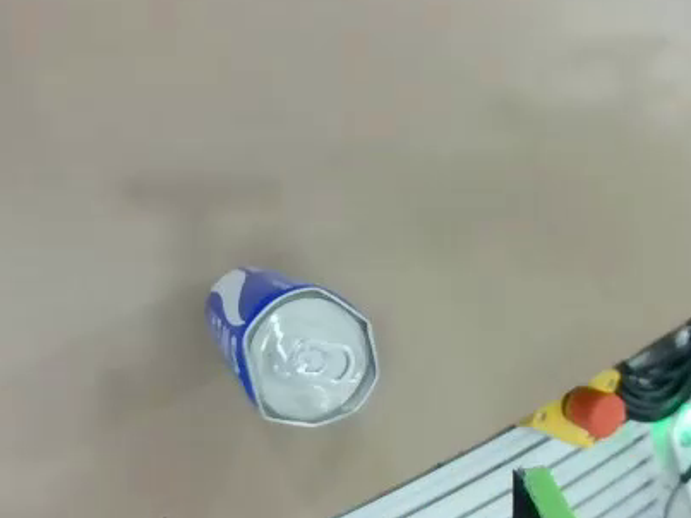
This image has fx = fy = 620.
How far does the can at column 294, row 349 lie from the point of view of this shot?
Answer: 211 millimeters or so.
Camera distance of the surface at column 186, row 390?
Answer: 335 millimeters from the camera.
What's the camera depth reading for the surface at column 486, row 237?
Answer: The surface at column 486, row 237 sits about 384 millimeters away.
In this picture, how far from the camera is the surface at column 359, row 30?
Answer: It's roughly 354 millimeters from the lens.
